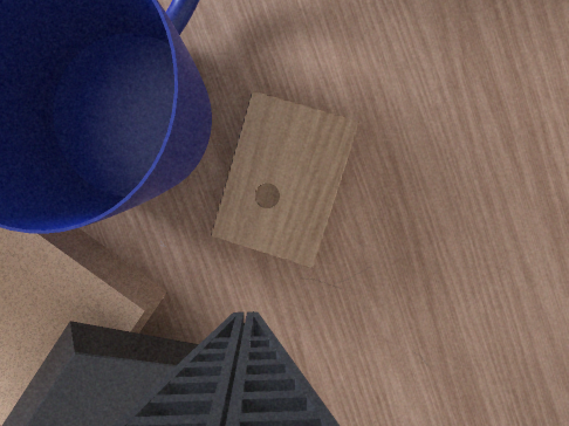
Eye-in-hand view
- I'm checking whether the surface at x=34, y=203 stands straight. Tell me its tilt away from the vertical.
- about 5°
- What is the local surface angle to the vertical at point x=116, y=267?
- about 0°
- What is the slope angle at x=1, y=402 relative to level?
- about 0°
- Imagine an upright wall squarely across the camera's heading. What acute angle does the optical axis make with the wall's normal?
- about 84°
